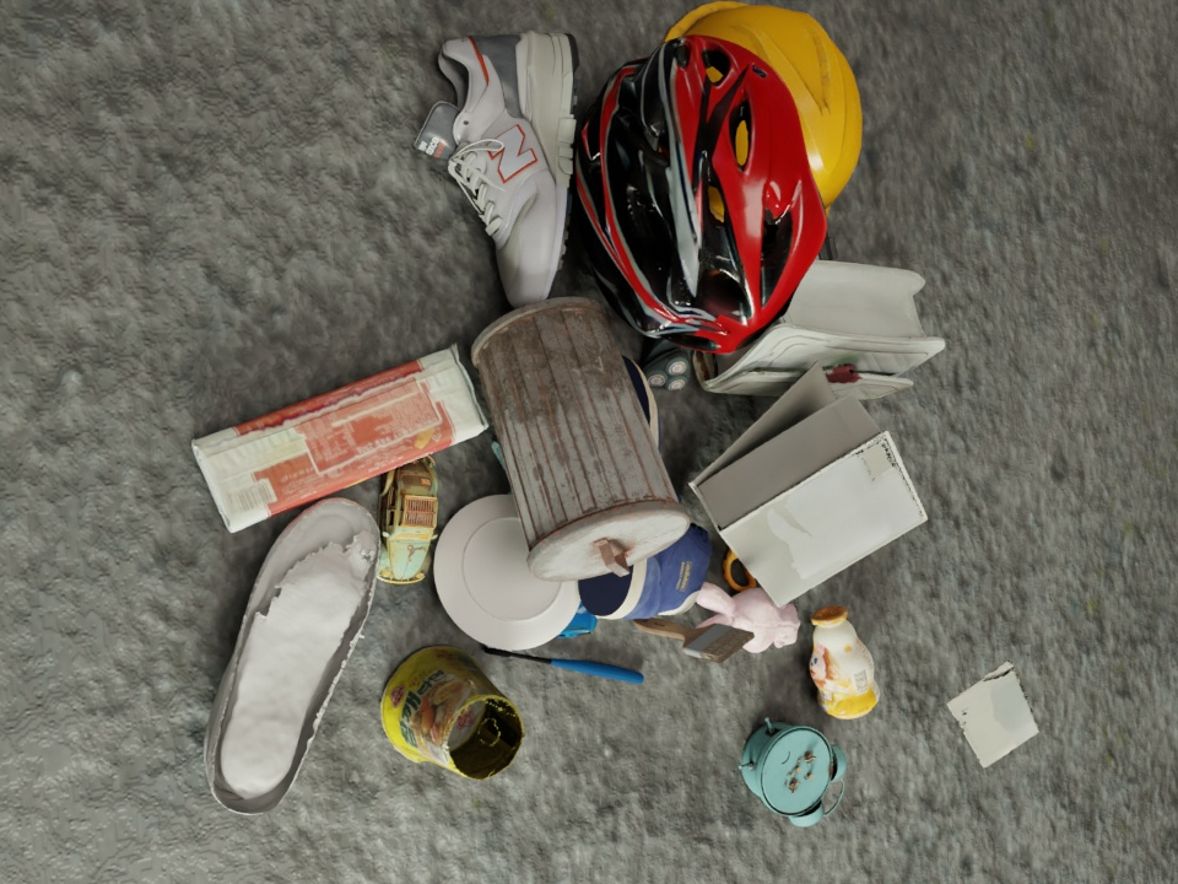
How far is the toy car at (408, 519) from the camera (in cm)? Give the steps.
Edge pixels: (408, 463), (408, 584)
Real span across the view ≈ 10.0 cm
Apparent span = 584 - 463 = 121 px
Focal length ≈ 1130 px
Distance = focal length · real span / apparent span = 1130 · 10.0 / 121 = 93.4 cm
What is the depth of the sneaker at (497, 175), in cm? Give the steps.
Edge pixels: (534, 31), (511, 306)
Real span across the view ≈ 22.8 cm
Apparent span = √((534 - 511)² + (306 - 31)²) = 276 px
Distance = focal length · real span / apparent span = 1130 · 22.8 / 276 = 93.3 cm
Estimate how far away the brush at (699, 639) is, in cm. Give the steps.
Edge pixels: (632, 623), (752, 635)
Real span across the view ≈ 10.7 cm
Apparent span = √((752 - 632)² + (635 - 623)²) = 121 px
Distance = focal length · real span / apparent span = 1130 · 10.7 / 121 = 99.9 cm
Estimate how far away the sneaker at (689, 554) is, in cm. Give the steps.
Edge pixels: (643, 374), (591, 615)
Real span across the view ≈ 22.1 cm
Apparent span = √((643 - 591)² + (615 - 374)²) = 247 px
Distance = focal length · real span / apparent span = 1130 · 22.1 / 247 = 101.1 cm
